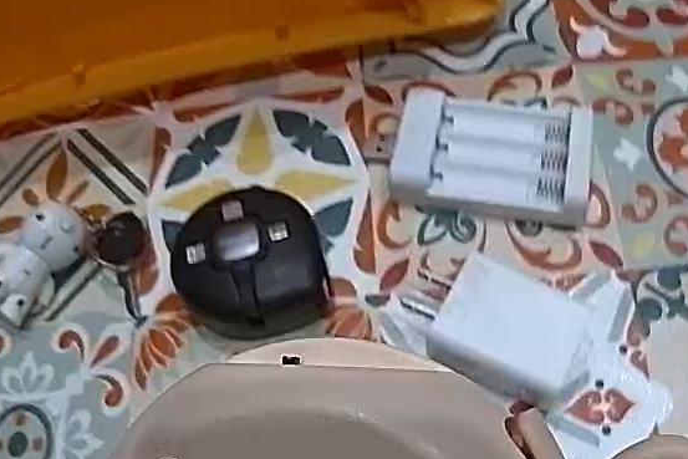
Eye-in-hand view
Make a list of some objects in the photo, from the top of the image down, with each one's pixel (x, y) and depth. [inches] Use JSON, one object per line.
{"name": "white battery charger", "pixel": [508, 161], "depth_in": 11.2}
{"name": "black round device", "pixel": [249, 263], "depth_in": 10.2}

